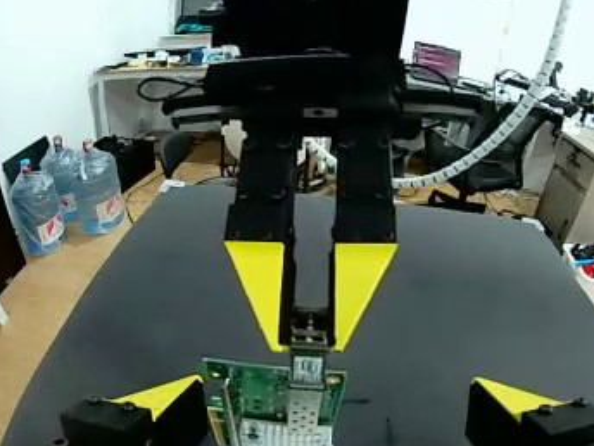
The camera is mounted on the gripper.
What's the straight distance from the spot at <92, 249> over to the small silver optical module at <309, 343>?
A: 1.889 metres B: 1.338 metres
A
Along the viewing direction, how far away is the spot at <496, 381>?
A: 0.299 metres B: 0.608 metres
A
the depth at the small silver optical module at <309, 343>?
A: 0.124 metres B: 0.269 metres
A
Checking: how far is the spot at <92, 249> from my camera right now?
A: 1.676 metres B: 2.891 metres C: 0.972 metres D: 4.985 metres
A
